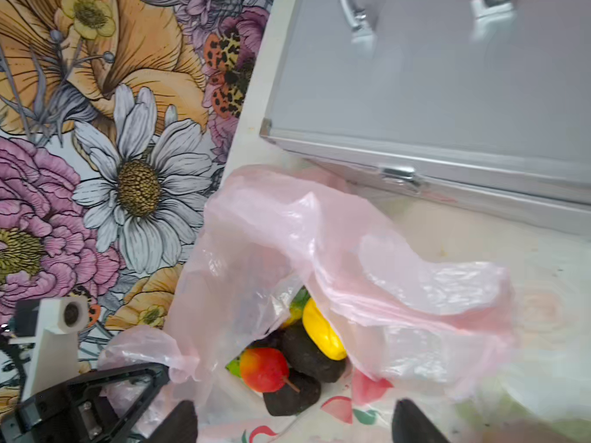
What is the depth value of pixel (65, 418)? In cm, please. Roughly 22.3 centimetres
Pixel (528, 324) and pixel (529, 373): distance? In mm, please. Roughly 38 millimetres
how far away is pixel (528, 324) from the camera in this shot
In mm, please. Roughly 245 millimetres
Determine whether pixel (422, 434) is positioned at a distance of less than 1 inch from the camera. No
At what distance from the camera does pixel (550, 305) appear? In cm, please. Roughly 23.8 centimetres
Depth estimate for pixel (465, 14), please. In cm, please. Roughly 16.5 centimetres
